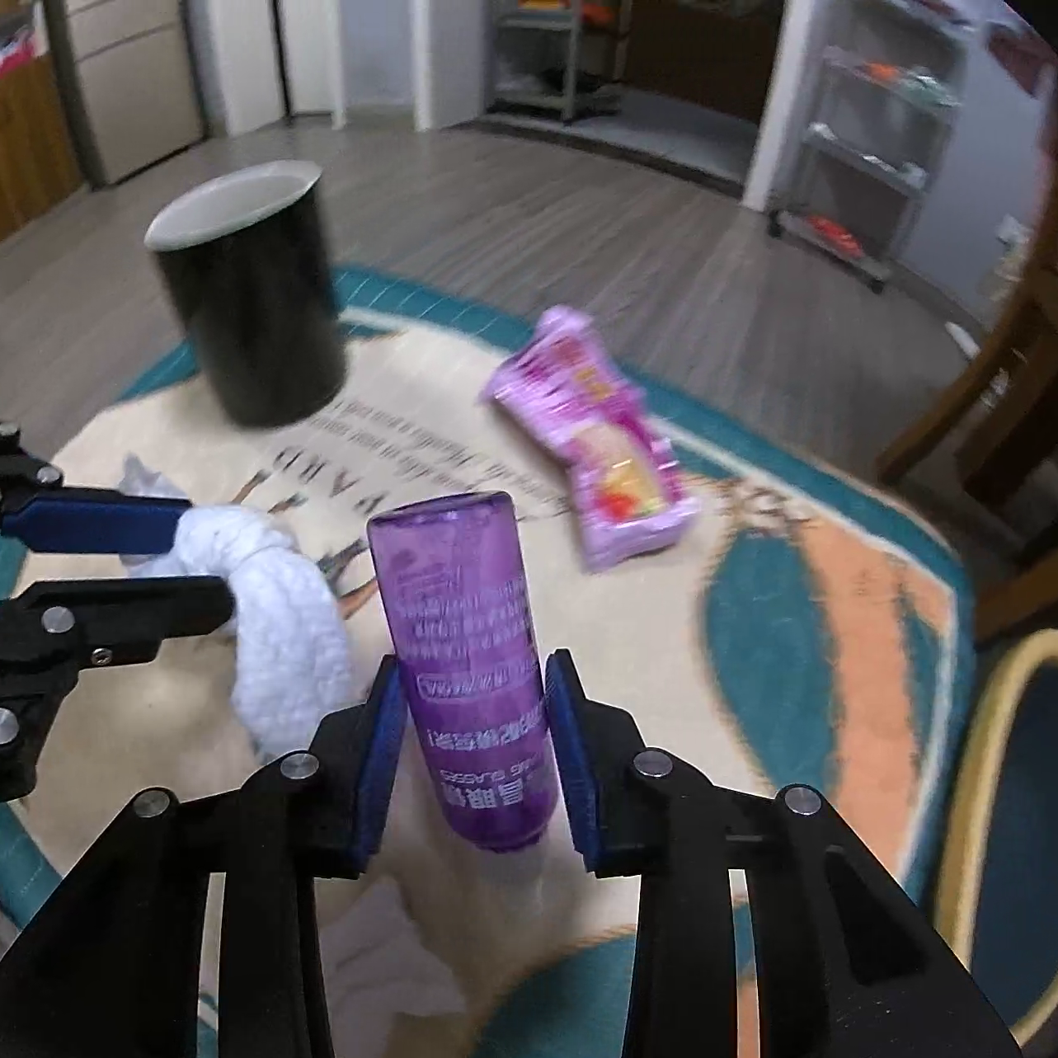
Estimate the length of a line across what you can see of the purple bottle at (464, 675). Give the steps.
Real span ≈ 3.0 cm
Edge pixels: (405, 686), (538, 663)
Apparent span = √((538 - 405)² + (686 - 663)²) = 135 px
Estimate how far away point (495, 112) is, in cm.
150.4
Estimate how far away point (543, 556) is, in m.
0.210
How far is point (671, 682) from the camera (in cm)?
18.2
